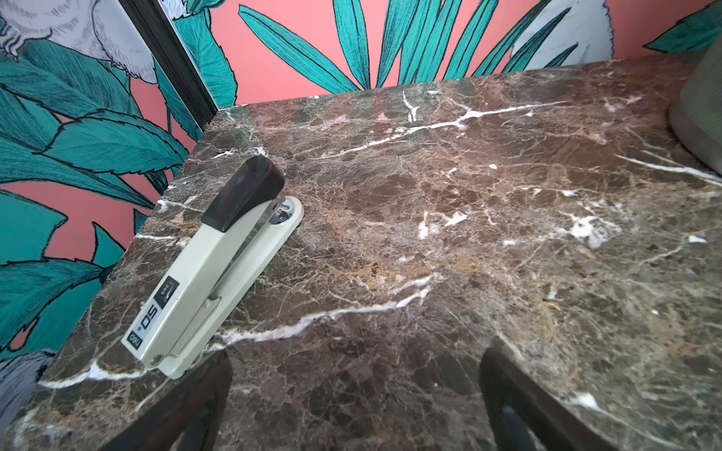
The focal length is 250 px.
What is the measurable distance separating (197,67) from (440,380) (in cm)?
48.4

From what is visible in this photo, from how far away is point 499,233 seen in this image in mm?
198

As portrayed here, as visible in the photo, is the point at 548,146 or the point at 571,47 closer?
the point at 548,146

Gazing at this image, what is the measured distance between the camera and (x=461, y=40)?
1.157 feet

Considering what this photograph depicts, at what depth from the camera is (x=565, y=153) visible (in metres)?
0.24

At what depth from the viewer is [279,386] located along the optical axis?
0.16 metres

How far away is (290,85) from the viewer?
0.40 metres

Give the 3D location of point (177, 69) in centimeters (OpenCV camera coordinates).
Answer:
(-25.3, -19.9, 36.4)

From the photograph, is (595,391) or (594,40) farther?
(594,40)

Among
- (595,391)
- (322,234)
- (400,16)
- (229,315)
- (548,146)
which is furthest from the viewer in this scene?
(400,16)

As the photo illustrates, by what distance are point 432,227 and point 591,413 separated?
0.13 meters

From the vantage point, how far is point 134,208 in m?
0.32

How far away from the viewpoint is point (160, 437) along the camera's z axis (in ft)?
0.20

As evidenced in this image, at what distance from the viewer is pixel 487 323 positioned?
16.1 centimetres

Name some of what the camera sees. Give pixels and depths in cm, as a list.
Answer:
- white-and-black stapler [211,273]: 17.2 cm

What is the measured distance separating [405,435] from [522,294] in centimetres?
11.0

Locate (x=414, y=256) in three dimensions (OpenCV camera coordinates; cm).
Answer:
(4.7, 2.8, 19.7)

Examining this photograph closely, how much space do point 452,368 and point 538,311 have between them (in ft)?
0.22
